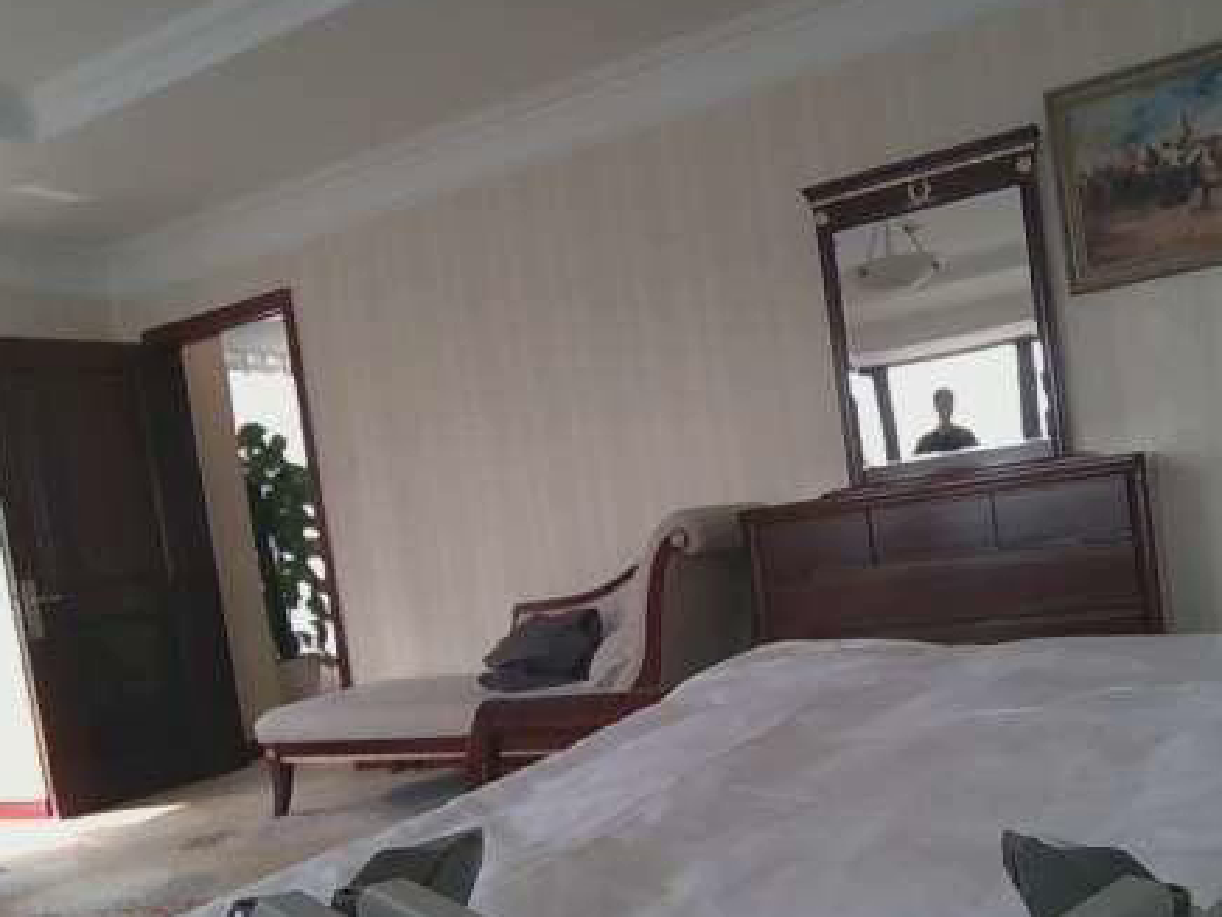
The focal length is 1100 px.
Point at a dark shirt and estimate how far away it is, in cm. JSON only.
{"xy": [945, 438], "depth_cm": 353.3}
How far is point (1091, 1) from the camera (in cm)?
322.8
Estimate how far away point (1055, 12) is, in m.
3.277
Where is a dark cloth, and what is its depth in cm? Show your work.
Position in the image: (547, 649)
Edges: (485, 659), (599, 642)
Apparent size = √((599 − 485)² + (659 − 642)²) = 115 px
Real size ≈ 40.5 cm
Depth = focal length × real size / apparent size = 1100 × 40.5 / 115 = 387.4 cm
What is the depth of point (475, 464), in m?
4.380
